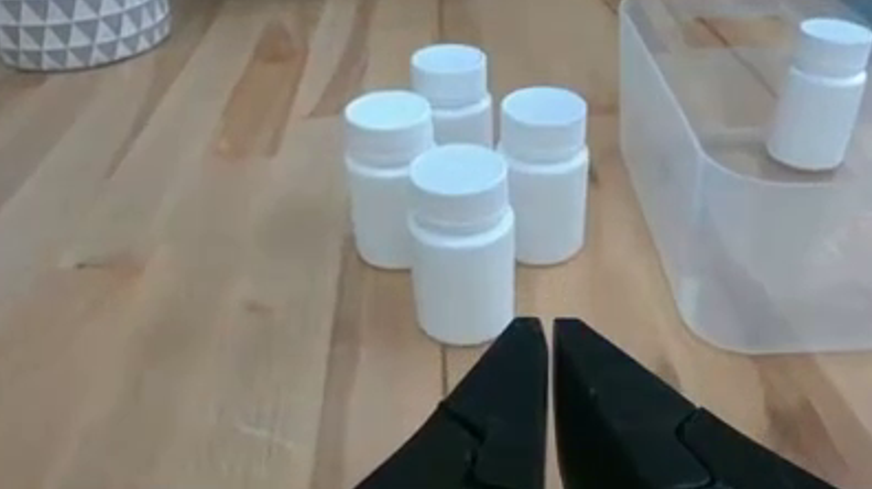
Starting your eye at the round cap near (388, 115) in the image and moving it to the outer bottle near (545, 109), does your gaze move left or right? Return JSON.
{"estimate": "right"}

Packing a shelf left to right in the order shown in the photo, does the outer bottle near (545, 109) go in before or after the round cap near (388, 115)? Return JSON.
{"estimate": "after"}

